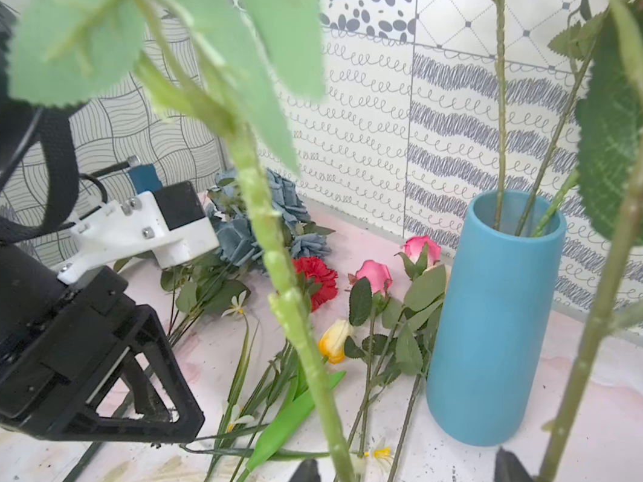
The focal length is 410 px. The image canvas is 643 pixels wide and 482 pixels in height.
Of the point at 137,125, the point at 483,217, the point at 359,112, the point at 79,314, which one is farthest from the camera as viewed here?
the point at 137,125

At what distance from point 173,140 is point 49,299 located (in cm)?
59.9

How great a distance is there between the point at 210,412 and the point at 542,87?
47.4 centimetres

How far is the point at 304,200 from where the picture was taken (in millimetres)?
754

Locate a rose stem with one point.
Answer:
[329, 412]

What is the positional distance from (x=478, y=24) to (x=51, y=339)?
0.461 meters

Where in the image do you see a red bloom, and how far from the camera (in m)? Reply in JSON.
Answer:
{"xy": [316, 272], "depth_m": 0.496}

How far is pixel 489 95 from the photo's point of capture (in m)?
0.460

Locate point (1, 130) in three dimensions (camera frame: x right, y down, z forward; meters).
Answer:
(-0.122, -0.040, 0.189)

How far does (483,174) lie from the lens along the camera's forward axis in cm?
50.8

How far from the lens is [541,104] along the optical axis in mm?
422

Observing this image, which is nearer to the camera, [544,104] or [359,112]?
[544,104]

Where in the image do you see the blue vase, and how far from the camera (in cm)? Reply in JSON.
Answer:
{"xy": [492, 324], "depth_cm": 28.1}

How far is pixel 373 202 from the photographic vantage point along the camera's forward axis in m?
0.665

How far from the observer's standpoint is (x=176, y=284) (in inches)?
22.56

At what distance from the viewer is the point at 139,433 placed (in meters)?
0.231

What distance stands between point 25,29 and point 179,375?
20.3cm

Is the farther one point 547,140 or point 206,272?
point 206,272

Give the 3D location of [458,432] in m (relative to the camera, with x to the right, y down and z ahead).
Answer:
(0.127, 0.163, 0.351)

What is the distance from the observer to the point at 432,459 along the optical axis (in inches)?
14.07

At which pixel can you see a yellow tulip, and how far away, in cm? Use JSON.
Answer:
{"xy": [336, 340], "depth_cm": 43.0}
